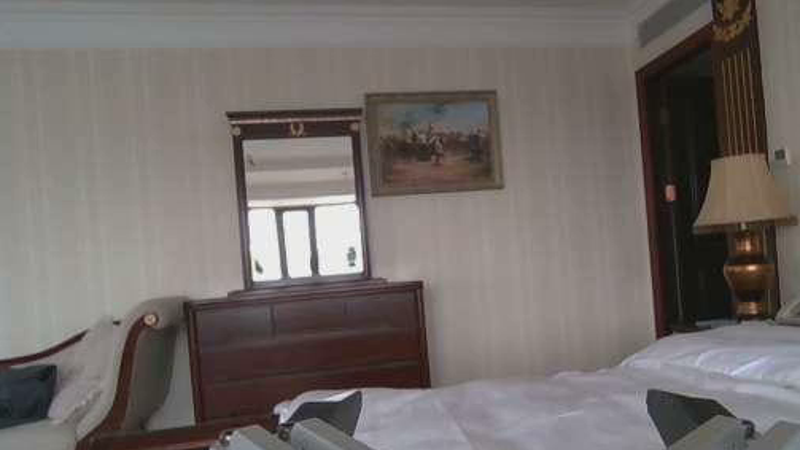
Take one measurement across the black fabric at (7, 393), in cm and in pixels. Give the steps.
Physical size ~ 26.6 cm
Edge pixels: (3, 368), (13, 425)
Size in pixels = sqrt((13 - 3)**2 + (425 - 368)**2) = 58 px
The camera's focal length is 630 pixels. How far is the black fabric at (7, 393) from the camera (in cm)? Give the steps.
Distance from the camera = focal length * physical size / size in pixels = 630 * 26.6 / 58 = 288.9 cm
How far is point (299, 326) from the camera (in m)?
3.11
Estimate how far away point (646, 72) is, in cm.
390.9
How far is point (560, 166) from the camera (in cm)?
396.4
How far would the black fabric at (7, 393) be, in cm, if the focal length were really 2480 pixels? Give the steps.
Distance from the camera = focal length * physical size / size in pixels = 2480 * 26.6 / 58 = 1137.4 cm
